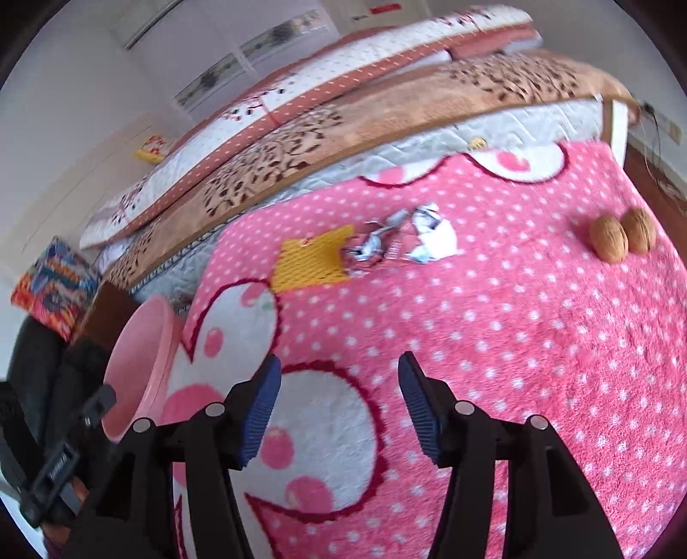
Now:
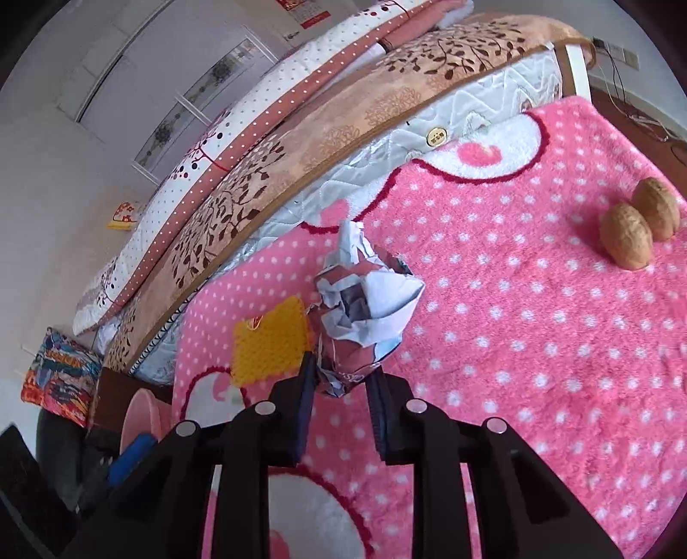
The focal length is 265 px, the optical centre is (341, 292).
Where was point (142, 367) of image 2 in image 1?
[143, 290]
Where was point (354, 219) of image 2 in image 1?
[407, 183]
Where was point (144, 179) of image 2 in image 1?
[180, 118]
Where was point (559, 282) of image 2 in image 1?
[554, 257]
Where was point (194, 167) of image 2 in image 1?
[249, 113]
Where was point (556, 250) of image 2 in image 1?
[555, 237]
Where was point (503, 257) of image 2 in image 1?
[516, 232]
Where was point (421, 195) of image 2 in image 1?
[463, 178]
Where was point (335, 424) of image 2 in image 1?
[367, 326]
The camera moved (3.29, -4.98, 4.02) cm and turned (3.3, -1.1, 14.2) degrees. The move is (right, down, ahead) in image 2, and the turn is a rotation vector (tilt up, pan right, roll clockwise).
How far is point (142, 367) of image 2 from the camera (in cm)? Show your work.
Same point in image 1: (143, 290)
Lens distortion: too large to triangulate
Estimated depth: about 59.2 cm
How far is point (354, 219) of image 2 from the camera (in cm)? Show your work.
Same point in image 1: (407, 183)
Lens distortion: too large to triangulate
Estimated depth: about 21.0 cm
